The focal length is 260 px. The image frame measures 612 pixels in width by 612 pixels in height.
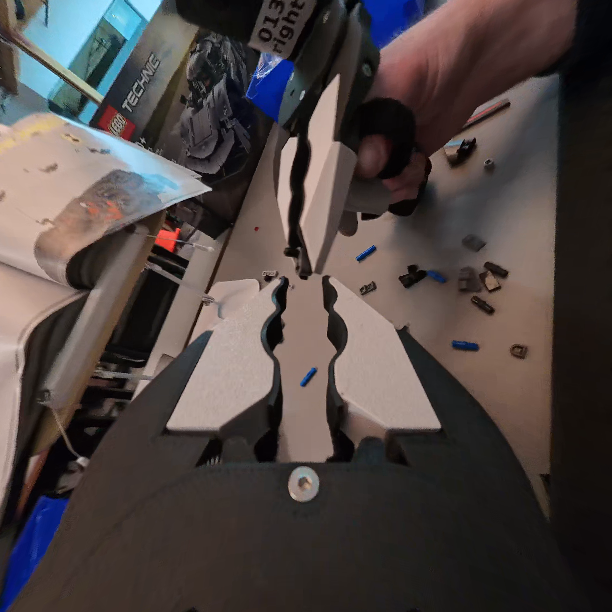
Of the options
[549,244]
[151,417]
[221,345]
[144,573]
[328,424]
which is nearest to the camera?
[144,573]

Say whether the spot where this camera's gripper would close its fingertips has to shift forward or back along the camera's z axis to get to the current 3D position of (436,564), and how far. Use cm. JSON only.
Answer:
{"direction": "back", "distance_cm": 11.2}

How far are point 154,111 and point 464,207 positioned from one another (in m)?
0.519

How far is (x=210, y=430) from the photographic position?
6.2 centimetres

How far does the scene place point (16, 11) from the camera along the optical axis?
13.964 ft

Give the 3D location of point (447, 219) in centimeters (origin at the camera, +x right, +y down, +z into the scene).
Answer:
(13.0, -8.0, 23.6)

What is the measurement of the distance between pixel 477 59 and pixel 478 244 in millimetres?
117

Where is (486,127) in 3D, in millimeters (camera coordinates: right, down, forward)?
(171, -169, 243)

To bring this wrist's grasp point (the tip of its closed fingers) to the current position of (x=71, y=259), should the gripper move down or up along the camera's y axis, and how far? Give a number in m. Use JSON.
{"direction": "up", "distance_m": 0.030}

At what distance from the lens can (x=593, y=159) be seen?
16.4cm

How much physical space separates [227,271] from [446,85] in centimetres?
41.7

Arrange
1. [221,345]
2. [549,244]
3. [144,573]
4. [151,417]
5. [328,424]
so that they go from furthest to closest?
[328,424], [549,244], [221,345], [151,417], [144,573]

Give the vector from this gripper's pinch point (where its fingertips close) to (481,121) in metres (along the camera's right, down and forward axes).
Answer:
(0.169, -0.162, 0.095)

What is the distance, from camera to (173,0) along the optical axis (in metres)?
0.452

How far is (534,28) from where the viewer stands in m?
0.153

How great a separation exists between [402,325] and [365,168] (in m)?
0.137

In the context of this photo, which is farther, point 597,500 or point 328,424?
point 328,424

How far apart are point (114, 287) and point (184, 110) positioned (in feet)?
1.292

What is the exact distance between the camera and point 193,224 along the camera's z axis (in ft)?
1.816

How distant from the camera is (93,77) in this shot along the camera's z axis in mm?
4871

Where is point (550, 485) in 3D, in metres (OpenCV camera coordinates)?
(0.128, 0.094, 0.134)

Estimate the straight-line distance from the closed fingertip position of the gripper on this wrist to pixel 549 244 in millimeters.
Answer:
175

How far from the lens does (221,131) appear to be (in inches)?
20.81

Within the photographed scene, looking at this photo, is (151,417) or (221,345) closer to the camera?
(151,417)

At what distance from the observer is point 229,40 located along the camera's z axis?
53.1 centimetres

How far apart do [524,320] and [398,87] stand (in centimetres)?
16.7

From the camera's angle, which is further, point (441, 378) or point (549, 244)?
point (549, 244)
